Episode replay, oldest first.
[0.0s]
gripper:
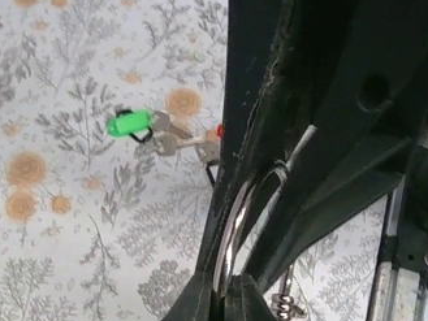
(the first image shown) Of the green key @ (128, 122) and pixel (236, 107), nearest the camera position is pixel (236, 107).
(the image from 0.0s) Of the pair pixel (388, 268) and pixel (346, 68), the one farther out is pixel (388, 268).
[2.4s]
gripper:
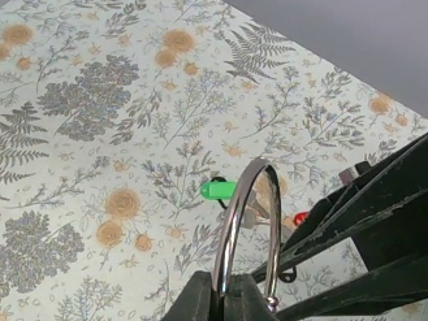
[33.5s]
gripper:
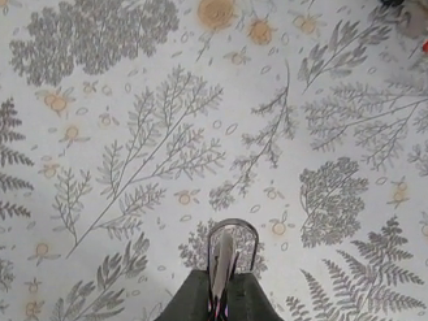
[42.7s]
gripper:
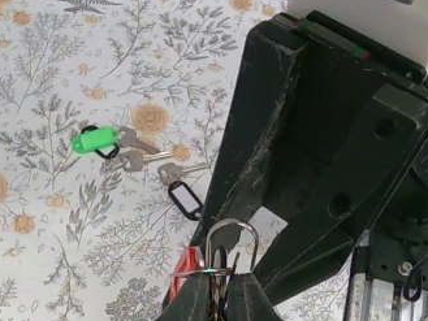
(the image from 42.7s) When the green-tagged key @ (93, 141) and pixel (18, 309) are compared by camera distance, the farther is the green-tagged key @ (93, 141).
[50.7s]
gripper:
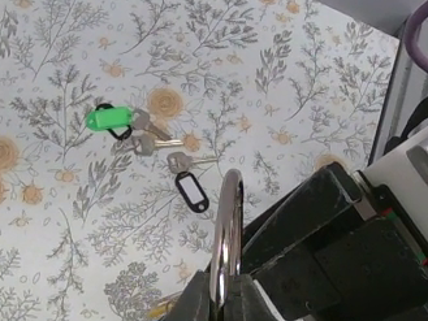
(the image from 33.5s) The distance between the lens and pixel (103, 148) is 0.38 m.
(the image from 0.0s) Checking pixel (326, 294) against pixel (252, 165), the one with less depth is pixel (252, 165).
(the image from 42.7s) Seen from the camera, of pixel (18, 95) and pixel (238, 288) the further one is pixel (18, 95).
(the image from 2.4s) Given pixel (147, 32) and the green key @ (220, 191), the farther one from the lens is pixel (147, 32).
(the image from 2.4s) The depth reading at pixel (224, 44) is 0.76 m.
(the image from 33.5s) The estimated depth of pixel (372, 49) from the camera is 0.41 m.
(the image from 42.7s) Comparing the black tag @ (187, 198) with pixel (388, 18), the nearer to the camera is pixel (388, 18).
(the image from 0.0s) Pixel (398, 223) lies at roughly 0.51 m from the camera.
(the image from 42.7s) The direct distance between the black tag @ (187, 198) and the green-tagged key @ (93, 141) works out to 0.12 m.
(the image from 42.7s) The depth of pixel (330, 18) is 0.19 m.
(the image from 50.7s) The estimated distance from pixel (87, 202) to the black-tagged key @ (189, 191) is 0.10 m.
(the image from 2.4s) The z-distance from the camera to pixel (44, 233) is 0.55 m.
